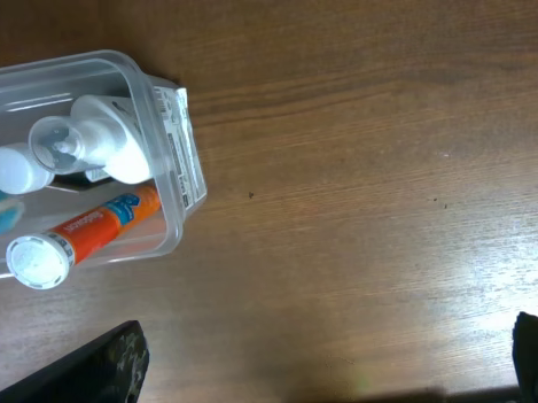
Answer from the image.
Q: I want to touch the container at (63, 75). How should I move, in my own frame, in centimetres? Use a full sentence.
A: For the jaws to reach the container at (63, 75), they need to travel 15.7 centimeters left, 5.0 centimeters up and 16.9 centimeters forward.
Q: Which side of the fingers is the bottle at (84, 141) on, and how far over, in centimetres? Use a full sentence.
A: Taken left-right from the claw, the bottle at (84, 141) is located 12.7 centimeters left.
Q: Is the gripper going to be short of the bottle at (84, 141) even after moving 9.7 centimeters in the direction it points?
A: Yes.
Q: On the wrist camera, does the arm need to shift up or down to be pointed dead at the bottle at (84, 141)? Use a full sentence.
A: To point straight at the bottle at (84, 141), the robot's hand shifts in its camera picture up.
